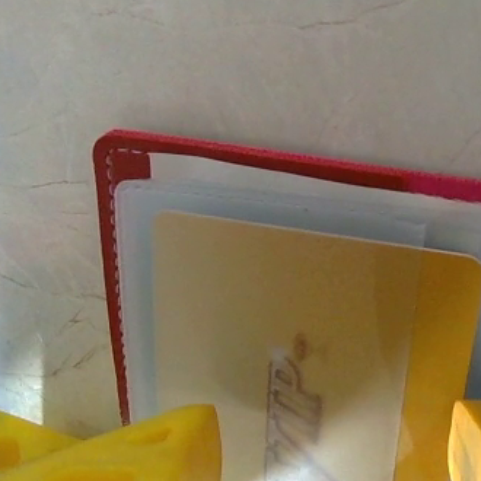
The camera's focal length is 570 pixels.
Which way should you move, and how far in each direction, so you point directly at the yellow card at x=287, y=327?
left by 8 mm, then up by 13 mm
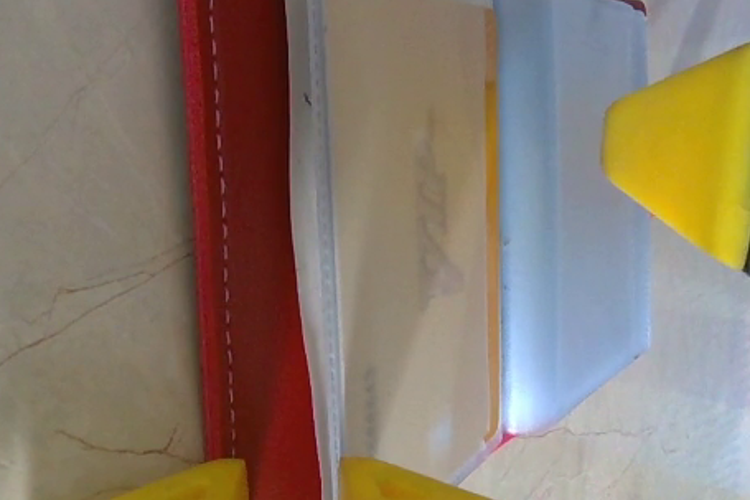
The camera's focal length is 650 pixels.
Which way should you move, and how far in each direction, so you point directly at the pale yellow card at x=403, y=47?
right by 17 mm, then up by 57 mm
